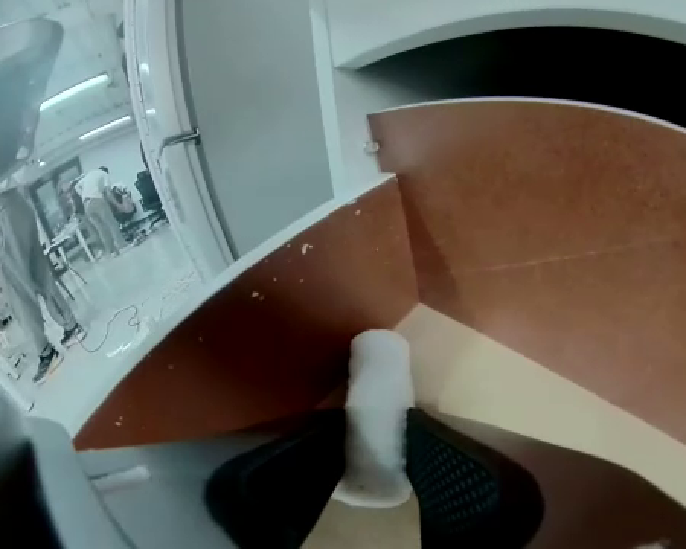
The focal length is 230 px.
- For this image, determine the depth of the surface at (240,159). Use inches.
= 15.7
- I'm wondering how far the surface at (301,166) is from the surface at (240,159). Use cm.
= 11.4
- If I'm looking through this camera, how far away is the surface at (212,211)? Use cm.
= 39.7
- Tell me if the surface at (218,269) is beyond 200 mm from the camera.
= Yes.
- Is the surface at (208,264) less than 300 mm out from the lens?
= No.
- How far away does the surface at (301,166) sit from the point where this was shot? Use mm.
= 410
